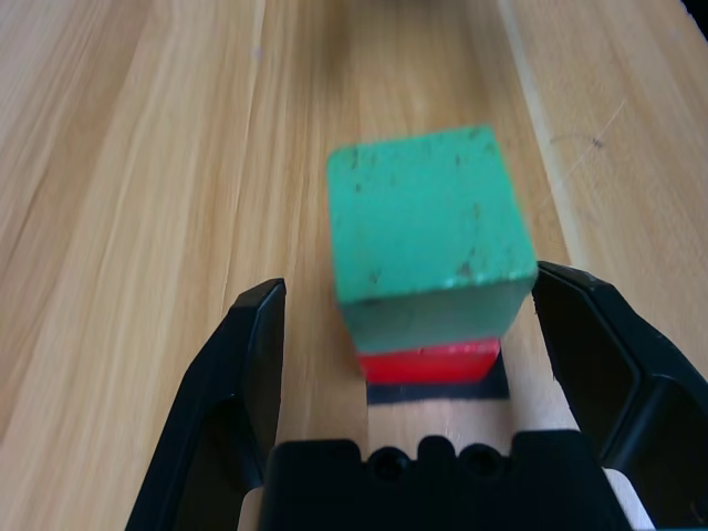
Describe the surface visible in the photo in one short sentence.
It is a light brown wooden surface with visible grain.
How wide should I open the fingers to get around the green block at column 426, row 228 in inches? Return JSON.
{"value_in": 1.5}
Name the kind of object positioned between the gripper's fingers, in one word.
Block
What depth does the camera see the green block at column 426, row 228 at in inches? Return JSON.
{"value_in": 3.6}
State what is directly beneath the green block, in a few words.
A red block
